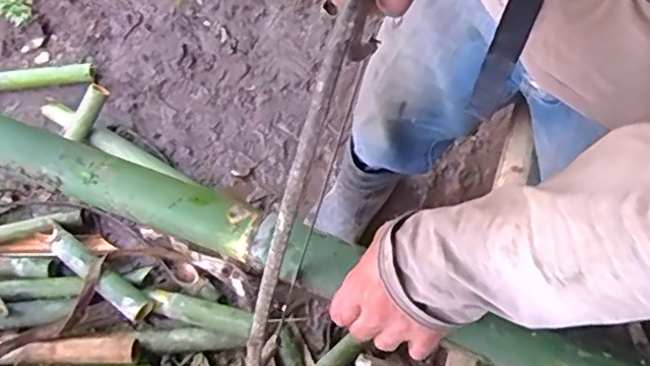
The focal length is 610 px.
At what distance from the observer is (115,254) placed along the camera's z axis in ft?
3.519

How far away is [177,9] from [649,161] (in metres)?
1.205

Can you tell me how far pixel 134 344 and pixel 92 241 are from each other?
0.738 ft

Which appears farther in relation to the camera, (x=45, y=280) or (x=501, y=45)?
(x=45, y=280)

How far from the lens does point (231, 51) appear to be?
133.4 centimetres

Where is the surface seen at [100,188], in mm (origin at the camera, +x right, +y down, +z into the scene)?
(-204, 5, 555)

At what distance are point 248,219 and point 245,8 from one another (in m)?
0.935

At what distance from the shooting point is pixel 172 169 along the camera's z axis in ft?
4.007

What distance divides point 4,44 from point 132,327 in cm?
68.9

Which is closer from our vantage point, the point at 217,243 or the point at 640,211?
the point at 640,211

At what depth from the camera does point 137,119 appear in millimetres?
1262

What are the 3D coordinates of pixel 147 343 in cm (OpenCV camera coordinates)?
(-30.2, 27.3, 104.3)

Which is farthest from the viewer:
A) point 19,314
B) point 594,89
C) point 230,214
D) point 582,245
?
point 19,314

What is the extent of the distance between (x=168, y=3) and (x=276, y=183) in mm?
480

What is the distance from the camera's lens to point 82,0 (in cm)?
134.0

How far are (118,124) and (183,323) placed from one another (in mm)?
443

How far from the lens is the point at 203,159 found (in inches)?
49.03

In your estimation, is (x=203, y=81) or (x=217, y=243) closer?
(x=217, y=243)

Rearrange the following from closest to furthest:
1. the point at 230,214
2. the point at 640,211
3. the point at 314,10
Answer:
1. the point at 640,211
2. the point at 230,214
3. the point at 314,10

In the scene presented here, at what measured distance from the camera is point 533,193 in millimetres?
372

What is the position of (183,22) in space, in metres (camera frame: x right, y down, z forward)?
(-0.310, -0.350, 1.338)

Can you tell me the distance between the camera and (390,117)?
704 millimetres

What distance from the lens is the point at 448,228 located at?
446mm
